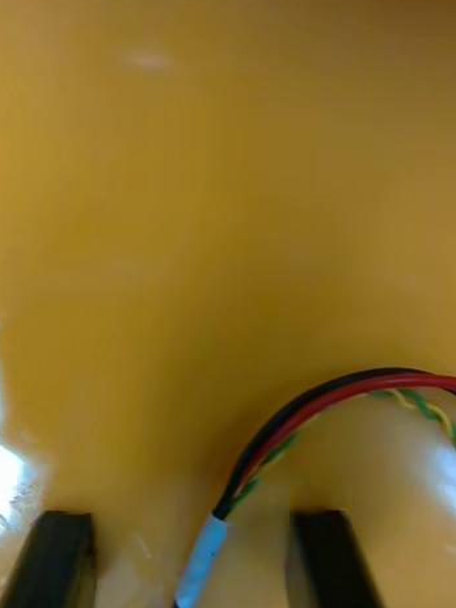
### Depth to the surface at column 421, row 167, please. Report lengths in cm. Round it. Don't use digits.
Eight centimetres

### The surface at column 353, row 29 is less than 4 centimetres from camera, true?
No

### Depth reading at the surface at column 274, row 381 (cm)? Round it. Don't use digits.
Nine centimetres

### quick q: the surface at column 303, row 106 under 4 centimetres from the cam?
No

### How far from the surface at column 39, row 169 is the surface at column 358, row 219 (cm)? Round it. Don't use digits.
Five centimetres

### camera to the surface at column 358, row 219 distance pls
Report lengths in cm. Round it. Don't use digits.
Eight centimetres

### What's the range from the camera to the surface at column 381, row 57 (cm)? Round it. Don't use digits.
Eight centimetres

